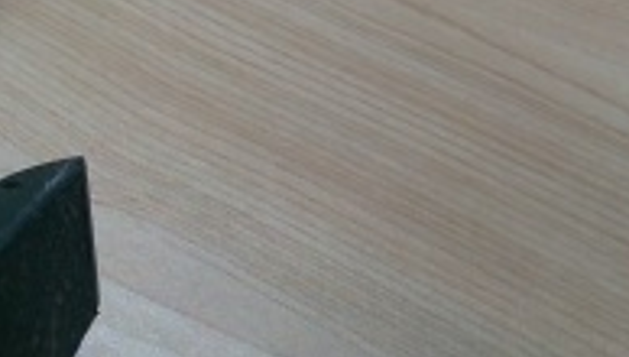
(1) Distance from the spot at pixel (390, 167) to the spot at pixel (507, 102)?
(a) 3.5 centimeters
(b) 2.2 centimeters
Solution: a
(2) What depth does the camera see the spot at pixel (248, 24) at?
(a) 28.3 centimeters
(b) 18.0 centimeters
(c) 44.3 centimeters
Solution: b
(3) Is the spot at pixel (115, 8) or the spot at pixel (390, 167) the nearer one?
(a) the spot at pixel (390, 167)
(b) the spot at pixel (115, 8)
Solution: a
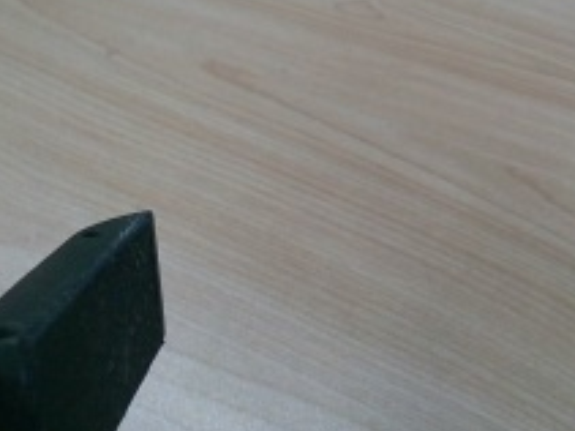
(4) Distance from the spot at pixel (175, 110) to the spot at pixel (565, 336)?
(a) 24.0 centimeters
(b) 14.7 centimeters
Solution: b
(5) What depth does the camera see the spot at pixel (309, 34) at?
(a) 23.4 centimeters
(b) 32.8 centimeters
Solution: a
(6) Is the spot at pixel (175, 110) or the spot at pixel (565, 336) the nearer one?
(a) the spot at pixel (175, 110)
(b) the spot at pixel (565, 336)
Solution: b
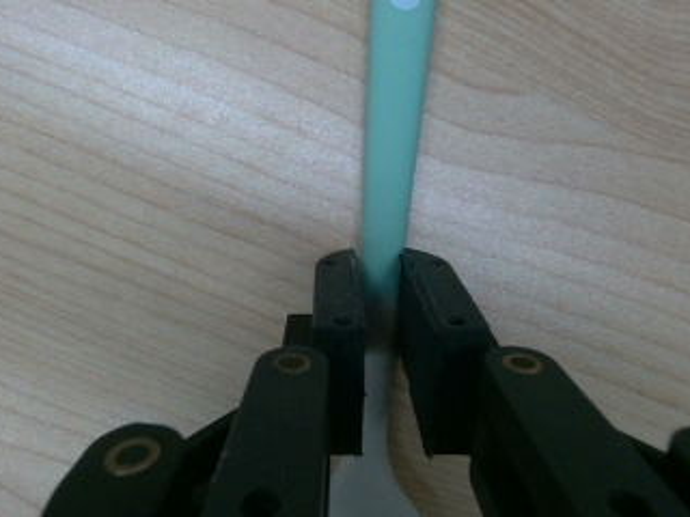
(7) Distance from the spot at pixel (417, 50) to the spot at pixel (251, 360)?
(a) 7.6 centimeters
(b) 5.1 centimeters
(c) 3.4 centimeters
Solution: a
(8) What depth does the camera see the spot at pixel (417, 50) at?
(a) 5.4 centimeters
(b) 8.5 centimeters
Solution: b
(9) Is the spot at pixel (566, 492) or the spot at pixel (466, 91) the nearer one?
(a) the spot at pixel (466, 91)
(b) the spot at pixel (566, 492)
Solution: b
